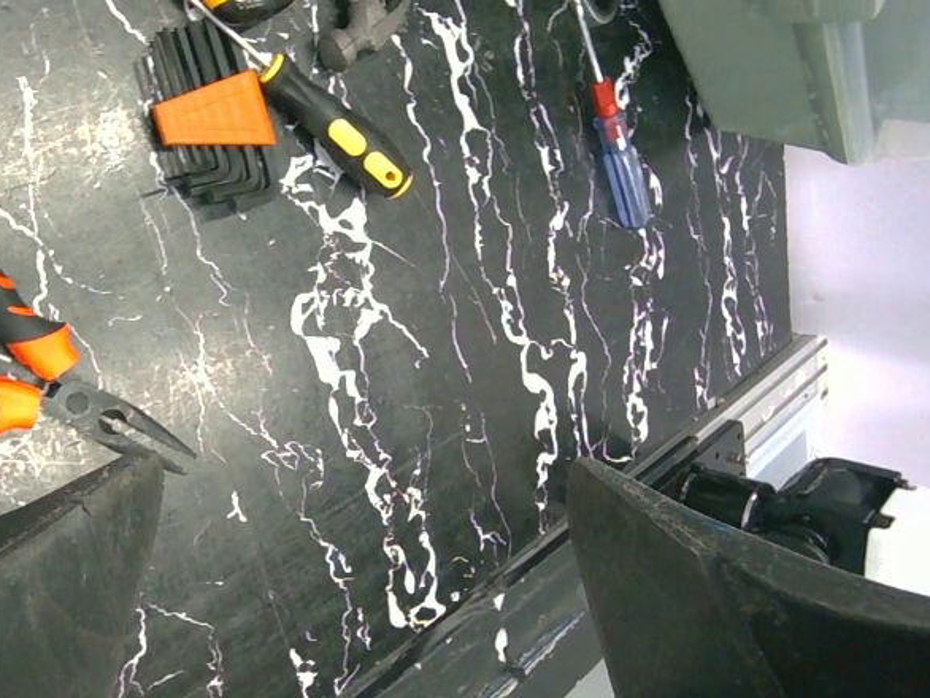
Sideways adjustment for the blue-handled screwdriver at (624, 170)?
Right 17.0cm
fingertips to the yellow-and-black screwdriver at (362, 151), forward component along the gripper's axis only?
20.0cm
What is the remaining forward travel for the fingers to reach the blue-handled screwdriver at (624, 170)?
31.9cm
